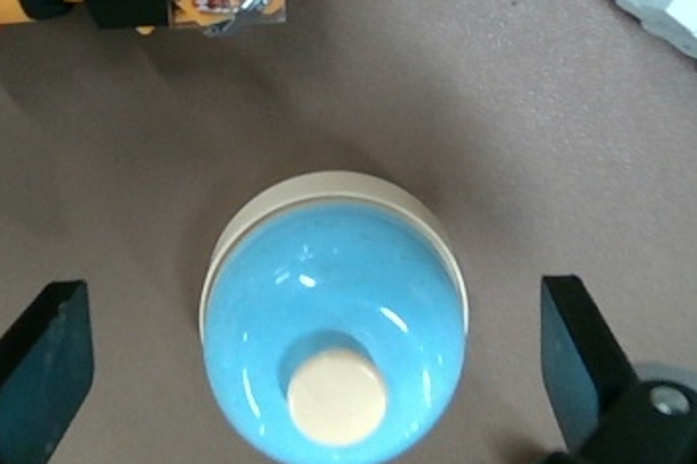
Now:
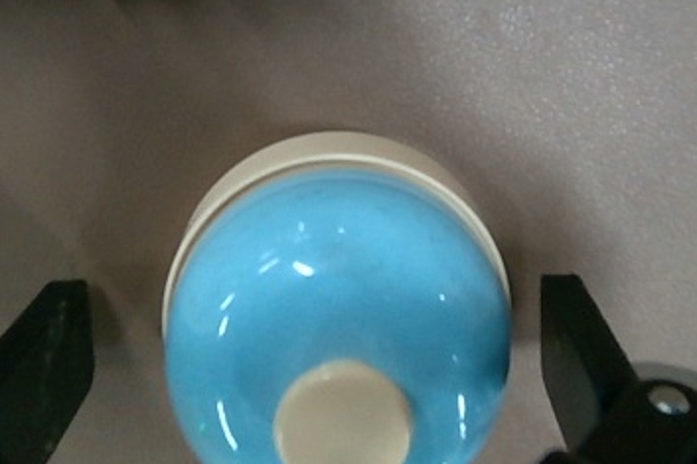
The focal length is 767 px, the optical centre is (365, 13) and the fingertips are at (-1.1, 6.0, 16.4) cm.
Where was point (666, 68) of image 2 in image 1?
[590, 118]
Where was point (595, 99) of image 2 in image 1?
[534, 143]
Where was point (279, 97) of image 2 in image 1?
[288, 143]
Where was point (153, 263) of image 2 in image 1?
[191, 275]
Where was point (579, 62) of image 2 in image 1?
[522, 115]
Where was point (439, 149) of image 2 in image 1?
[412, 182]
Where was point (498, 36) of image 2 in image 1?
[457, 95]
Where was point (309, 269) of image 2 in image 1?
[312, 281]
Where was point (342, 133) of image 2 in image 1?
[337, 172]
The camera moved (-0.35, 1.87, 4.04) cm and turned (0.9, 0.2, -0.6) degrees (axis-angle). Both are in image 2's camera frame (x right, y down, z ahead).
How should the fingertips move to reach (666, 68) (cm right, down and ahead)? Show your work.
Match in image 1: (590, 118)
Lens distortion: small
Without the rotation = (590, 118) rotated by (-0.9, -0.2, 0.6) degrees = (586, 133)
Shift in x = 586 - 666 = -80 px
Pixels from centre = 586 - 365 = 221 px
Depth = (focal length * move right - pixels from centre * move ahead) / shift = (767 * (-0.35) - 221 * 4.04) / (-80) = (-268.45 - 892.84) / (-80) = -1161.29 / (-80) = 14.5 cm
Right of the camera = (x - centre x) * depth / focal length = (666 - 365) * 14.5 / 767 = 5.7 cm
Down from the camera = (y - centre y) * depth / focal length = (68 - 13) * 14.5 / 767 = 1.0 cm
From the fingertips = (right, down, depth) - fingertips = (5.7, 1.0, 14.5) - (-1.1, 6.0, 16.4) = (6.8, -5.0, -1.9) cm
Between the fingers? no
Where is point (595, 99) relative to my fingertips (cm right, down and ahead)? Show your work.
Match in image 1: (534, 143)
Lens distortion: small
Without the rotation = (534, 143) rotated by (-0.9, -0.2, 0.6) degrees = (530, 157)
Shift in x = 530 - 595 = -65 px
Pixels from centre = 530 - 365 = 165 px
Depth = (focal length * move right - pixels from centre * move ahead) / shift = (767 * (-0.35) - 165 * 4.04) / (-65) = (-268.45 - 666.6) / (-65) = -935.05 / (-65) = 14.4 cm
Right of the camera = (x - centre x) * depth / focal length = (595 - 365) * 14.4 / 767 = 4.3 cm
Down from the camera = (y - centre y) * depth / focal length = (99 - 13) * 14.4 / 767 = 1.6 cm
From the fingertips = (right, down, depth) - fingertips = (4.3, 1.6, 14.4) - (-1.1, 6.0, 16.4) = (5.4, -4.4, -2.0) cm
Between the fingers? no
